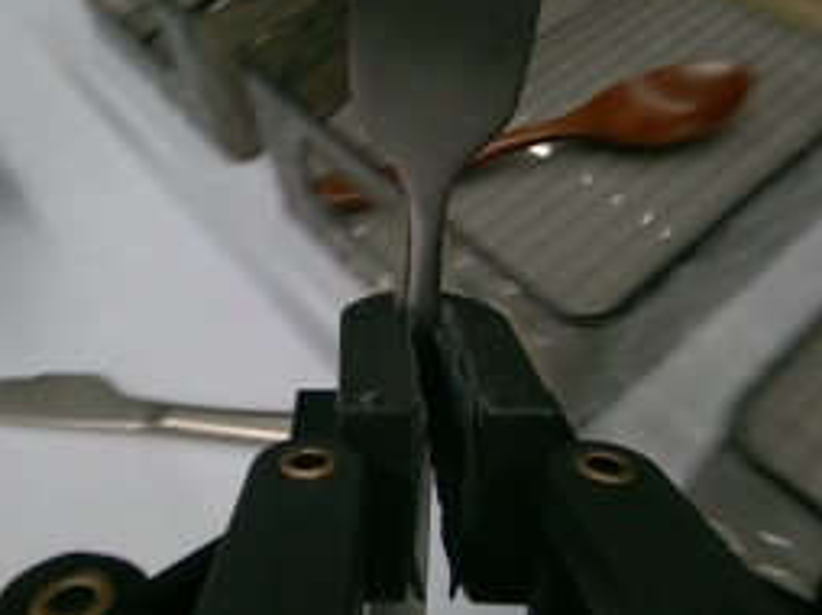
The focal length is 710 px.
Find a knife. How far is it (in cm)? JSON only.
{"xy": [72, 402], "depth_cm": 25.0}
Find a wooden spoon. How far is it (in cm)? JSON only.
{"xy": [671, 105], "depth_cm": 27.7}
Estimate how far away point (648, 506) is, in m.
0.062
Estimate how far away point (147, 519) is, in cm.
22.4
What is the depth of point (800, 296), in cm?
24.2
